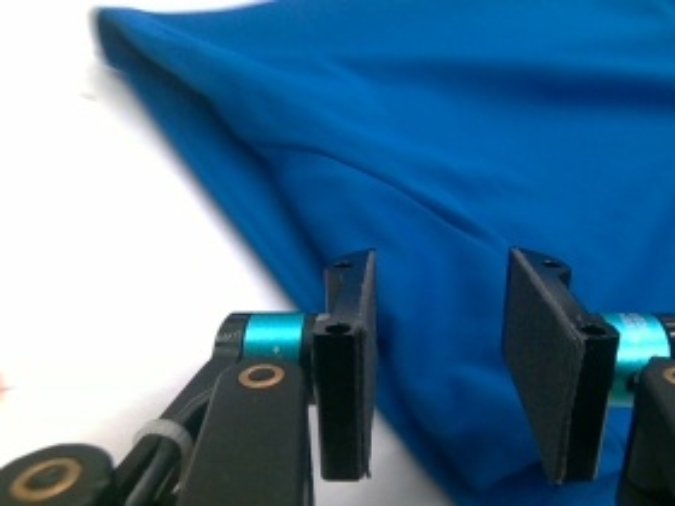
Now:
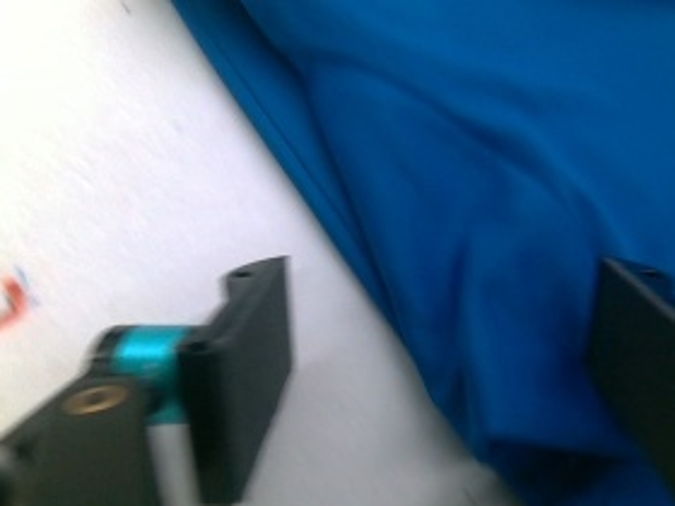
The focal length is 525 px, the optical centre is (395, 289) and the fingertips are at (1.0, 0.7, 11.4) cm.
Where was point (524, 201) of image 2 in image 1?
[471, 260]
